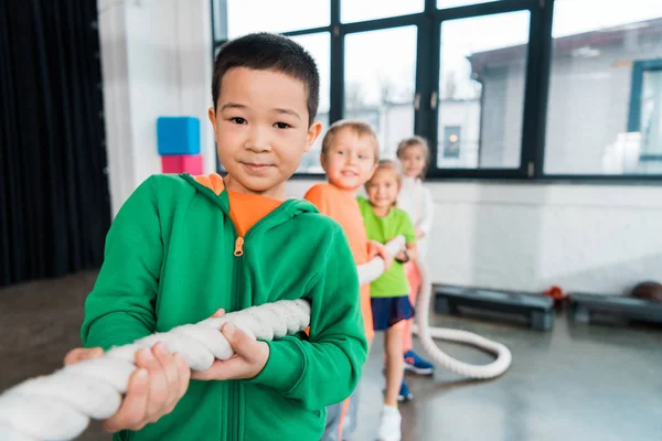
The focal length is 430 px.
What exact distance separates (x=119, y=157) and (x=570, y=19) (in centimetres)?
423

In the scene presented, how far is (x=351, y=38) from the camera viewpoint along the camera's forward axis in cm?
402

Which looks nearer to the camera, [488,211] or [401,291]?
[401,291]

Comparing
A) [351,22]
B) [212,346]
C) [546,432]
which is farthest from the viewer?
[351,22]

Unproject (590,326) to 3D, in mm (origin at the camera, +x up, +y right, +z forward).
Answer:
(-685, 1672, 2783)

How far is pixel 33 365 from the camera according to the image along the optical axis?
214 centimetres

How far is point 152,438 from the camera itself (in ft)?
2.04

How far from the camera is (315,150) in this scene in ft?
14.9

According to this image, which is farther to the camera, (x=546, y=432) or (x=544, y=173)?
(x=544, y=173)

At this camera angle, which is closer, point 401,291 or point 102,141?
point 401,291

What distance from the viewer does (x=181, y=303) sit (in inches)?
24.3

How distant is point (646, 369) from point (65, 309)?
141 inches

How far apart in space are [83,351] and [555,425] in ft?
6.00

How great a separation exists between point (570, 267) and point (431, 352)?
70.3 inches

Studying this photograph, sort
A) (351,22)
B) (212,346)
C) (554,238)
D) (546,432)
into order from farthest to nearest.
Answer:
1. (351,22)
2. (554,238)
3. (546,432)
4. (212,346)

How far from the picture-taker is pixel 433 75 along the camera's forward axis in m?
3.69

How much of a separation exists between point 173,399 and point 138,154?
14.4 ft

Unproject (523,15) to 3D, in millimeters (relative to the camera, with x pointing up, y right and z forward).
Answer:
(1577, 1483, 3332)

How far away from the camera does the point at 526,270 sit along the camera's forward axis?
3.41 metres

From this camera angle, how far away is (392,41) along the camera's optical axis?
152 inches

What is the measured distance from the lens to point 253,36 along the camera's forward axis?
66cm

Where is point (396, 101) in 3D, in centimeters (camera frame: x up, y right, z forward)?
(108, 60, 394)

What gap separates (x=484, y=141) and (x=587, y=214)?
96 centimetres
